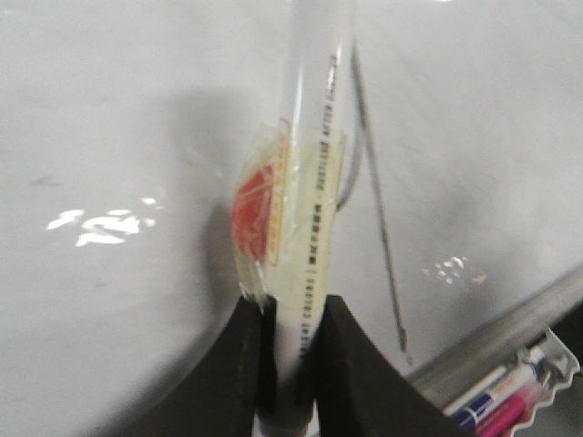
camera distance: the spot at (224, 201) less than the spot at (494, 23)? Yes or no? Yes.
What depth would a depth sensor at the camera report for the spot at (568, 279), in cm? Answer in a sentence. Measured from the camera, the spot at (568, 279) is 29.2 centimetres away.
What's the range from the camera to the spot at (240, 140), in cm? Answer in a sentence. The spot at (240, 140) appears at a camera distance of 14.8 centimetres.
Say whether the spot at (272, 29) is located less than 8.4 centimetres from the camera that shot this. Yes or no? No.
Estimate how far from the lens the spot at (30, 86) is. Give it in cm. Answer in a sentence. The spot at (30, 86) lies at roughly 11.2 centimetres from the camera.
At what distance from the camera does the spot at (85, 270) appear, in cm? Answer in a sentence. From the lens, the spot at (85, 270) is about 11.8 centimetres away.
Between the spot at (494, 23) and the spot at (85, 270), how far is it, in cm? Answer in a sentence. The segment joining the spot at (85, 270) and the spot at (494, 23) has a length of 24.1 centimetres.
Estimate the real-world distance between the spot at (568, 279) and the spot at (224, 201). Give it in cm. Answer in a sentence. A string stretched from the spot at (568, 279) to the spot at (224, 201) would measure 25.4 centimetres.
